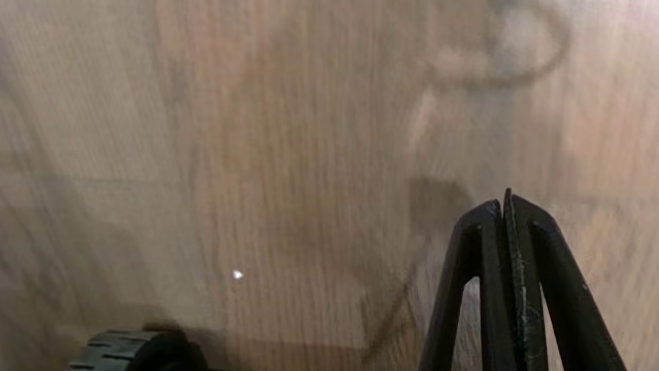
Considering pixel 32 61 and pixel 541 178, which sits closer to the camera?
pixel 541 178

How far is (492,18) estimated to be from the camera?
40.6 cm

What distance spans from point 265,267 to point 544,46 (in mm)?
282

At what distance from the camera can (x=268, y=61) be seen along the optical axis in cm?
46.3

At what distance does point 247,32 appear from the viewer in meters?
0.458

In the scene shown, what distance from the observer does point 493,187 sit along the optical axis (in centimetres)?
45.5

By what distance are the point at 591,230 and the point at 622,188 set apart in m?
0.040

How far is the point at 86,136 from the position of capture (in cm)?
53.3

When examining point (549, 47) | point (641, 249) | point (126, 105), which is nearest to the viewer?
point (549, 47)

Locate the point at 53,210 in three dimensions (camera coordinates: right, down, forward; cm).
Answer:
(-22.5, 2.2, 57.5)

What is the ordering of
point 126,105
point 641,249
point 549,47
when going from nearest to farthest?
point 549,47
point 641,249
point 126,105

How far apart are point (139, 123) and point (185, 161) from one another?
0.042 metres

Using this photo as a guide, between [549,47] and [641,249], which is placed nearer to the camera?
[549,47]

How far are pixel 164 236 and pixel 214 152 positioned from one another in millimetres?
96

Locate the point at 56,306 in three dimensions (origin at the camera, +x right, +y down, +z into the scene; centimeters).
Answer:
(-24.5, 11.1, 62.5)

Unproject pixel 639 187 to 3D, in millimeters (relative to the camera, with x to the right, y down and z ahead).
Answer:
(218, 0, 423)

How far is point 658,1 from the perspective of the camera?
37.3cm

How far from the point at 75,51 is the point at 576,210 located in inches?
14.84

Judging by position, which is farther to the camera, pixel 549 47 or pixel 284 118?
pixel 284 118

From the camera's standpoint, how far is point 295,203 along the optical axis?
0.506 m

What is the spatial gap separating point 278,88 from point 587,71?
212mm

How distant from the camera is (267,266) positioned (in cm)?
53.9

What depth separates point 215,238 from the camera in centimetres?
54.1
